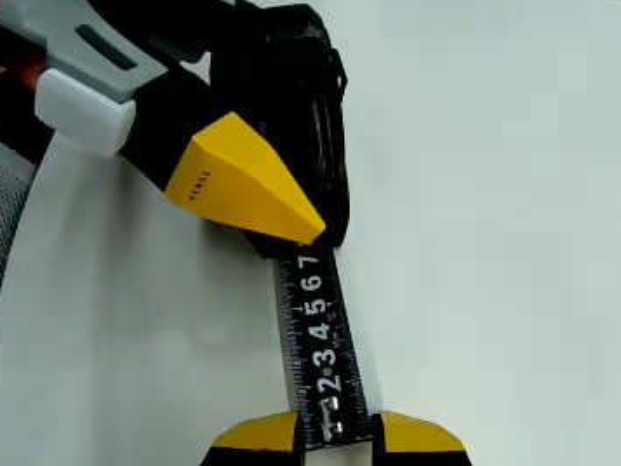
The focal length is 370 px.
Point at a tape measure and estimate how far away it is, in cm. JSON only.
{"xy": [322, 369], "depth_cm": 11.6}
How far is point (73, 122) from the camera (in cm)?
8.5
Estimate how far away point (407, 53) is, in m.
0.253
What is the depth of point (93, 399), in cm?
12.4
